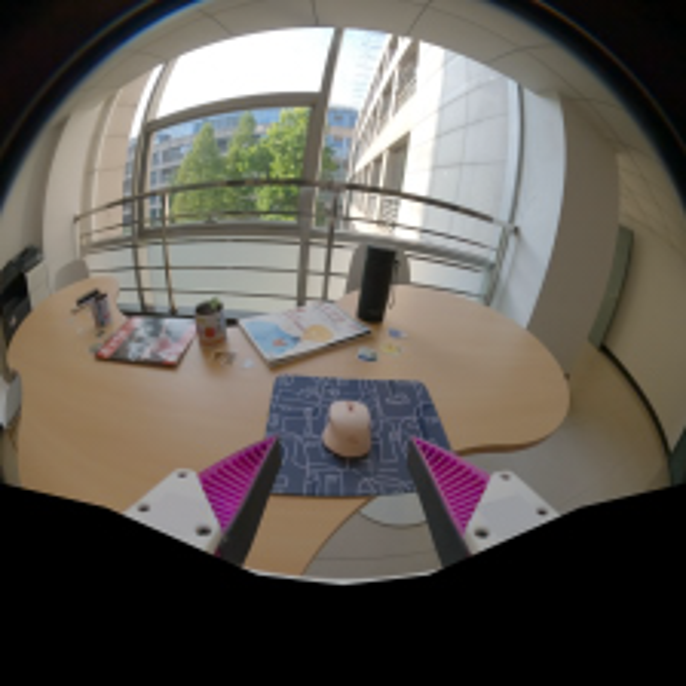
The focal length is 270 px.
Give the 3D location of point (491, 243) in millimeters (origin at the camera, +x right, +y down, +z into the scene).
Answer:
(1195, -797, 1821)

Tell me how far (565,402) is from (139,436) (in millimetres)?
961

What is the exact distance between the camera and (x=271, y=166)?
147.4 centimetres

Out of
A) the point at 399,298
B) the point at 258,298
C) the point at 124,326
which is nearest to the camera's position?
the point at 124,326

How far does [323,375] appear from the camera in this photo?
534 millimetres

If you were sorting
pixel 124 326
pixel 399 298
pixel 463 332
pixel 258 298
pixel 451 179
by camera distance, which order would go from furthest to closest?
pixel 451 179 → pixel 258 298 → pixel 399 298 → pixel 463 332 → pixel 124 326

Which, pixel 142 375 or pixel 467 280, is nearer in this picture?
pixel 142 375

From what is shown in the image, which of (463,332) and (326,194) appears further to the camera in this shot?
(326,194)

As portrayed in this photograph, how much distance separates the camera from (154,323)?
606mm

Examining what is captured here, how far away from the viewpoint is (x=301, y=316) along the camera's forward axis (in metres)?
0.71

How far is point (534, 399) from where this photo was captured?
0.53 m

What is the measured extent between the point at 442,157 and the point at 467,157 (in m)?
0.30

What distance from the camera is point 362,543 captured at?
866mm

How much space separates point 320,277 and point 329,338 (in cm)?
135.2

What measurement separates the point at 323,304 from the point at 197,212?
5.104ft

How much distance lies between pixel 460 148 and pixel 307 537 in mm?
3250

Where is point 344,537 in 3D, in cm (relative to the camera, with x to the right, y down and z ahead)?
(0.4, 80.5, 88.7)

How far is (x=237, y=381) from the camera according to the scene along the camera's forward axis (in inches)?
19.10

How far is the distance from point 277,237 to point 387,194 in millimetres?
817

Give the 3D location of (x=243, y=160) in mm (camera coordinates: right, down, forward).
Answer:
(-686, -1244, 1426)

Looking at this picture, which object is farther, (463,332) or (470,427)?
(463,332)

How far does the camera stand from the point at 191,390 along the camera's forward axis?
44.1cm

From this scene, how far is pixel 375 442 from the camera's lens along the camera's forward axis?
406 mm
